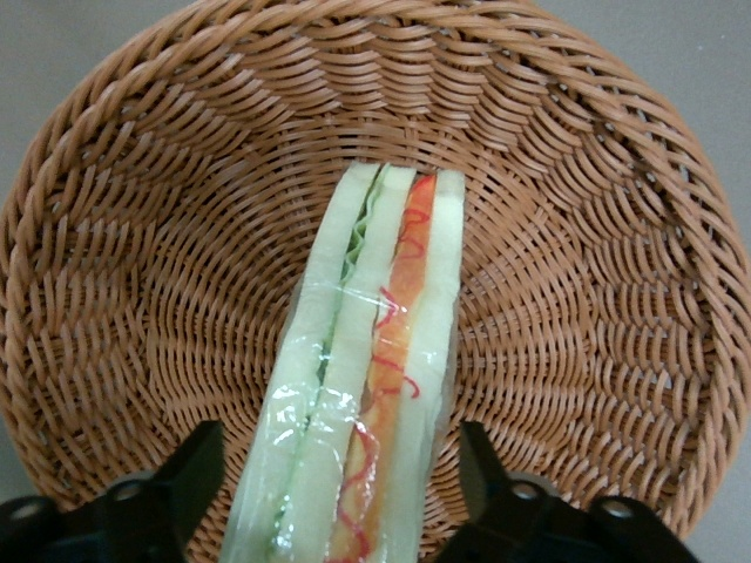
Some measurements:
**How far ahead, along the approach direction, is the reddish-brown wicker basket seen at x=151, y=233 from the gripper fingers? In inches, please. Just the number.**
2.1

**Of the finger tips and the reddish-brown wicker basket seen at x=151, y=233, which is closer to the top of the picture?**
the reddish-brown wicker basket seen at x=151, y=233

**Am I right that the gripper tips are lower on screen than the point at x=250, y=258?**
yes

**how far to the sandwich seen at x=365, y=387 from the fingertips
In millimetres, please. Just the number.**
41

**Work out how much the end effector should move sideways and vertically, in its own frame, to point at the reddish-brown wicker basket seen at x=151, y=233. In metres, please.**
0.090 to the left / 0.069 up

